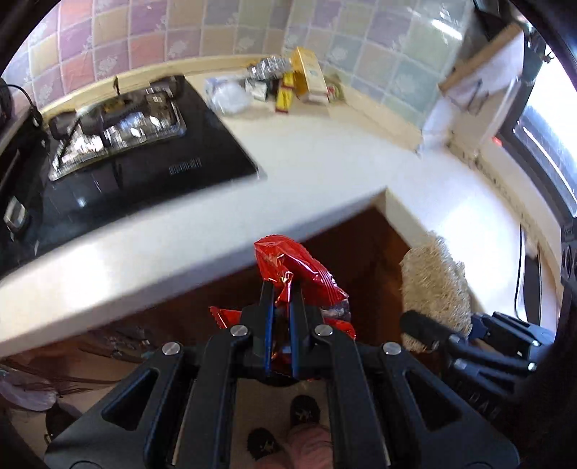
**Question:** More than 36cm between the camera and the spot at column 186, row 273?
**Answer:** no

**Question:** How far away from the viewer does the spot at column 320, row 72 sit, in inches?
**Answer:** 15.9in

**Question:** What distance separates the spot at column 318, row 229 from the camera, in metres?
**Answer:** 0.264m

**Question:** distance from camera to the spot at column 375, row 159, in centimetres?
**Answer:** 34.5cm

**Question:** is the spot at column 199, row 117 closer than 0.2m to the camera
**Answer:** no

